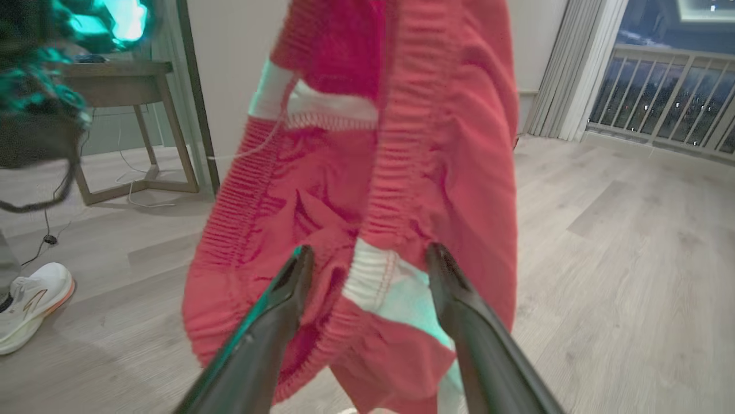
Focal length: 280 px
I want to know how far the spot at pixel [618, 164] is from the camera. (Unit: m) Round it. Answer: 2.56 m
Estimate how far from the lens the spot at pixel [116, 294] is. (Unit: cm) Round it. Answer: 81 cm
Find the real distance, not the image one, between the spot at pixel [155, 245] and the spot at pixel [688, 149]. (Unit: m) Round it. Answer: 4.42 m
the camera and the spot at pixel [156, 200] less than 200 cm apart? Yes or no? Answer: yes
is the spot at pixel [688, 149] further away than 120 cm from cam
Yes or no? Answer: yes
